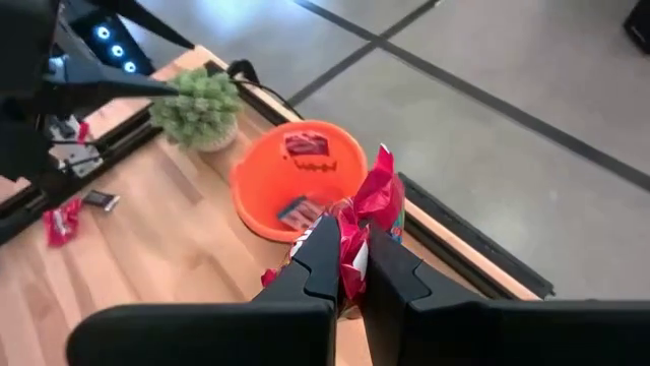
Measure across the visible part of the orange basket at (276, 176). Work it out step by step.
Real size ~ 16.8 cm
Edges: (239, 216), (348, 134)
Apparent size = sqrt((348 - 239)**2 + (216 - 134)**2) = 136 px
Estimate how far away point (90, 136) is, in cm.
67.9
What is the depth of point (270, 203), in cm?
48.8
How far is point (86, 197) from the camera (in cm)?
59.6
